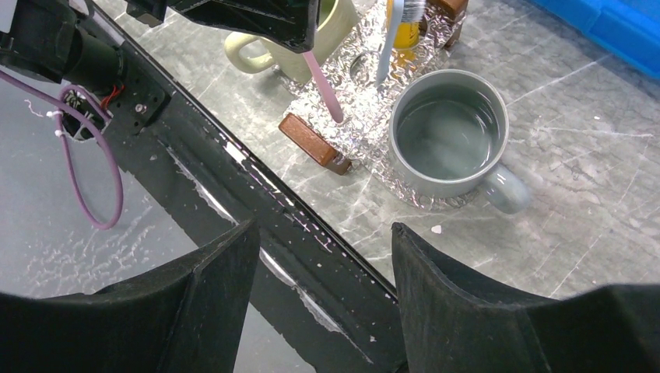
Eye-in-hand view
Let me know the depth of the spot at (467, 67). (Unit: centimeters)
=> Its depth is about 34.7 centimeters.
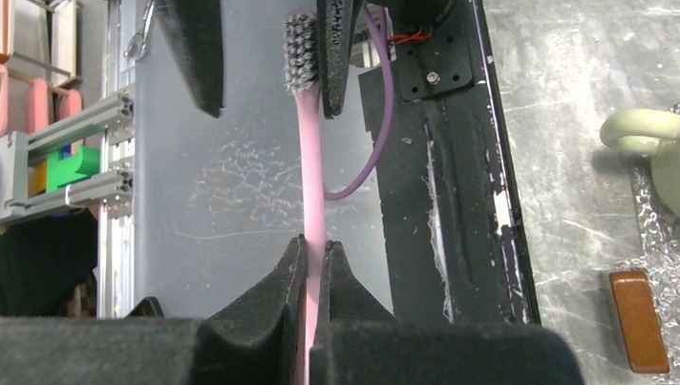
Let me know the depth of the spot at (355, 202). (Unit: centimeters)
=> Its depth is about 42.8 centimeters.
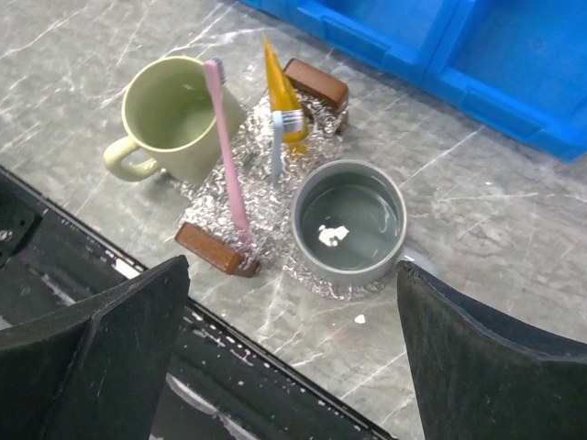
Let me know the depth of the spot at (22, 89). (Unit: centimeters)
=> Its depth is about 48.0 centimeters.
